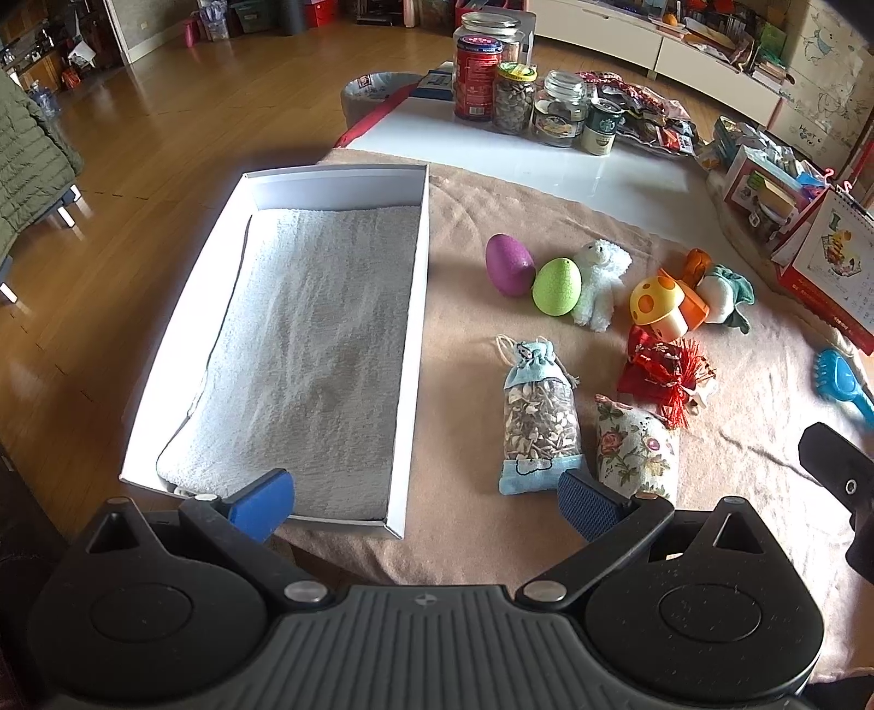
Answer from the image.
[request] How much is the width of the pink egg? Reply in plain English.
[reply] Just about 5.0 cm.
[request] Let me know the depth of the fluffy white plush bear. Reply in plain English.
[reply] Somewhere near 40.7 cm.
